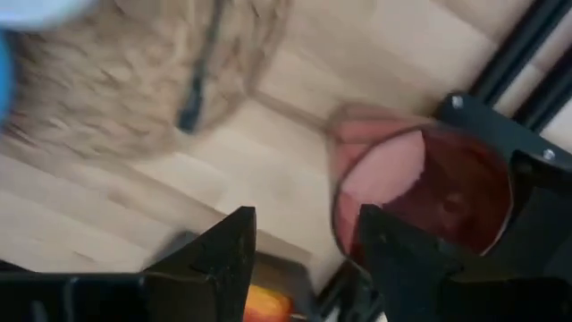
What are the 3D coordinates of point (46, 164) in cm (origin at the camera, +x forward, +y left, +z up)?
(30.4, 25.1, -0.1)

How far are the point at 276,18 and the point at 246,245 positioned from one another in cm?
21.7

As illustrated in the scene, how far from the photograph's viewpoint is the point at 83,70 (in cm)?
26.2

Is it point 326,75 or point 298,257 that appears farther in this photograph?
point 298,257

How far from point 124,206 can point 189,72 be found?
16.8cm

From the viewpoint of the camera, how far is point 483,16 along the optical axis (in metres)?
0.25

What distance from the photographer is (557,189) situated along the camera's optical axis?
0.466 feet

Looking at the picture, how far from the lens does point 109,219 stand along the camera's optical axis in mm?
326

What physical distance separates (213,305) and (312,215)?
0.26 m

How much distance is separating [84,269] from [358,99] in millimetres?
375

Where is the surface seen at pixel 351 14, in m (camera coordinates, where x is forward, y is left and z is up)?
(0.249, -0.058, 0.127)

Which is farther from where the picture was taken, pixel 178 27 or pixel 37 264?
pixel 37 264

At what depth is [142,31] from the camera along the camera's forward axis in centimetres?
24.9

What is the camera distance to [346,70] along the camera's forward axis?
264 millimetres

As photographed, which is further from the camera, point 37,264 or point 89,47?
point 37,264

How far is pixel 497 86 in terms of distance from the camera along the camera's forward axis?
0.836 feet

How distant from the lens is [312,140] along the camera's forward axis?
28.8 centimetres

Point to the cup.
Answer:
(420, 191)
